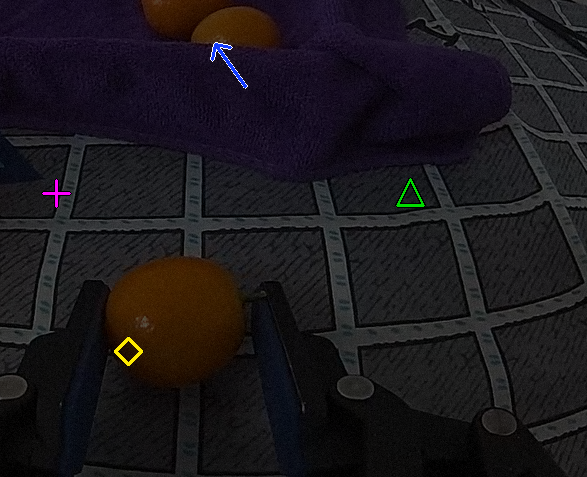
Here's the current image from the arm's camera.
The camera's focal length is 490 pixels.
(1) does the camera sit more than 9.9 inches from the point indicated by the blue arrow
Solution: no
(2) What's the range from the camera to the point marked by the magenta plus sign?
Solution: 5.9 inches
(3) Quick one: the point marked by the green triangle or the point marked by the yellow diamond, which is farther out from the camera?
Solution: the point marked by the green triangle
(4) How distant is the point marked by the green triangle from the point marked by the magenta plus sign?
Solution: 4.7 inches
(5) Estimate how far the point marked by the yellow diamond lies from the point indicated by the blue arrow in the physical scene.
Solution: 3.8 inches
